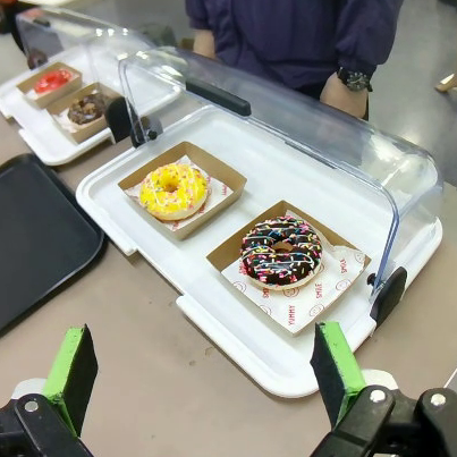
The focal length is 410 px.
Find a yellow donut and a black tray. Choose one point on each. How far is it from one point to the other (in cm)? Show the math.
Yellow donut: at (175, 191), depth: about 55.8 cm
Black tray: at (14, 238), depth: about 57.4 cm
Gap across the image: about 26.8 cm
Depth gap = 57.4 - 55.8 = 1.6 cm
Total distance = sqrt(gap across the image^2 + depth gap^2) = sqrt(26.8^2 + 1.6^2) = 26.8 cm
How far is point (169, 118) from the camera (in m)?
0.673
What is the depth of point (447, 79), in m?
2.295
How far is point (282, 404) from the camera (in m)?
0.374
